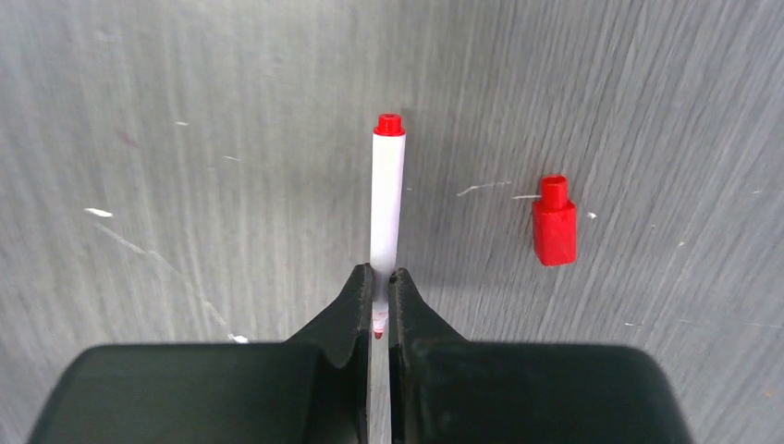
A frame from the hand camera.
[request] The red cap near (554,207) width? Tell me briefly.
[reply] Close to 1.4 centimetres.
[request] how long is the thing, the red cap near (554,207)
Answer in a sentence.
[reply] I'd say 3.5 centimetres.
[request] Which sits in front relative to the camera, the red cap near (554,207) or the white-barrelled pen? Tell me briefly.
[reply] Closer: the white-barrelled pen
[request] Distance between the red cap near (554,207) and the white-barrelled pen near (390,131) please
Tell me briefly.
[reply] About 6.9 centimetres apart.
